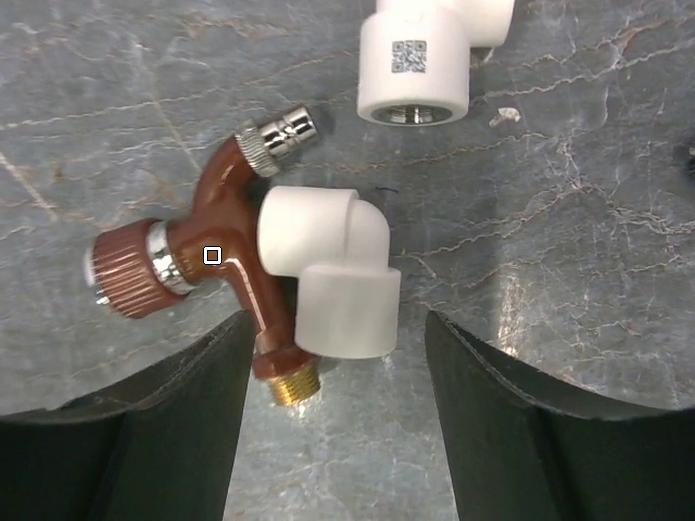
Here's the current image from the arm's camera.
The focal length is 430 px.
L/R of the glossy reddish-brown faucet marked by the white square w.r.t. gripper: Left.
